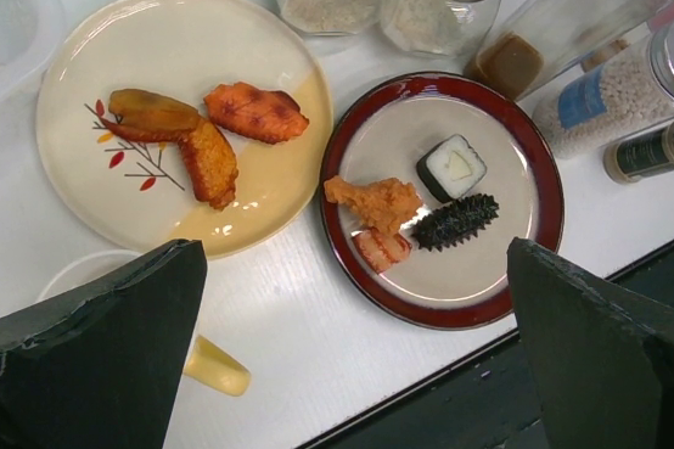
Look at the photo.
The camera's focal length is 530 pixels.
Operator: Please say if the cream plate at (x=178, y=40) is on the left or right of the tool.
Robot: left
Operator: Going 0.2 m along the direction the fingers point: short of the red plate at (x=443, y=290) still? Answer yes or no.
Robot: no
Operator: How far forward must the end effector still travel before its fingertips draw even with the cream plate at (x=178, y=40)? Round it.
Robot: about 0.26 m
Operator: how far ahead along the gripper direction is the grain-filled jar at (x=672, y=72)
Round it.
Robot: about 0.19 m
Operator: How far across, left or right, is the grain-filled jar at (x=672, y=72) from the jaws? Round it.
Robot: right by 0.20 m
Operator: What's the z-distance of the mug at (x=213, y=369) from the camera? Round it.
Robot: about 0.28 m
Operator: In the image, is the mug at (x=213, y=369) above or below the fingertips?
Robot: below
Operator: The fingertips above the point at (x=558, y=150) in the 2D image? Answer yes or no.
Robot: no
